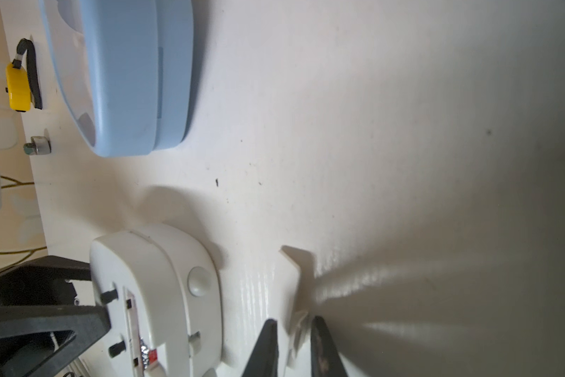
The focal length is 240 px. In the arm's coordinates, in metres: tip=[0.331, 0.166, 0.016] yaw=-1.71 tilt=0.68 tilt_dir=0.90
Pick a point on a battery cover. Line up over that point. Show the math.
Battery cover: pixel (297, 273)
Spot straight below the gripper: (297, 325)
Offset right in the image: about 0.001 m
Offset up in the image: about 0.022 m
Image right, in the arm's axes = (cos(yaw), sin(yaw)) = (cos(-1.71), sin(-1.71)) = (-0.139, -0.990)
Image up, in the arm's axes = (-sin(yaw), cos(yaw)) = (0.990, -0.139)
Move = offset right * image right + offset up * image up = 0.001 * (-0.139, -0.990) + 0.022 * (0.990, -0.139) = (0.022, -0.004) m
Goal = tip + move = (0.331, 0.166) + (0.022, -0.004) = (0.353, 0.162) m
Length of the move = sqrt(0.022^2 + (-0.004)^2) = 0.022 m
Lined up to begin with (within 0.02 m)? 0.022 >= 0.02, so no
